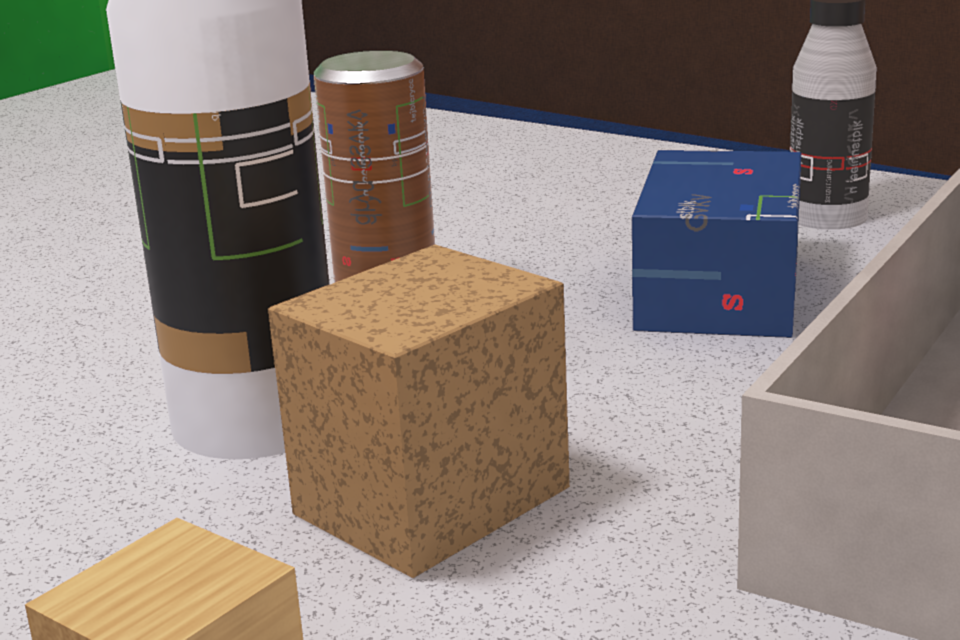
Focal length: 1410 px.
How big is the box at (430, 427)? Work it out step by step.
Physical size ≈ 12.1 cm
Endpoints: (410, 254), (446, 558)
Size in pixels = √((446 - 410)² + (558 - 254)²) = 306 px
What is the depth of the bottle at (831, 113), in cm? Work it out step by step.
Physical size ≈ 4.5 cm
Endpoints: (792, 112), (873, 116)
Size in pixels = √((873 - 792)² + (116 - 112)²) = 81 px
Distance = focal length · physical size / size in pixels = 1410 · 4.5 / 81 = 78.3 cm
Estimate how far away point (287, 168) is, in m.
0.56
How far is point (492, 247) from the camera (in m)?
0.82
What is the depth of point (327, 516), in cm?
53.2
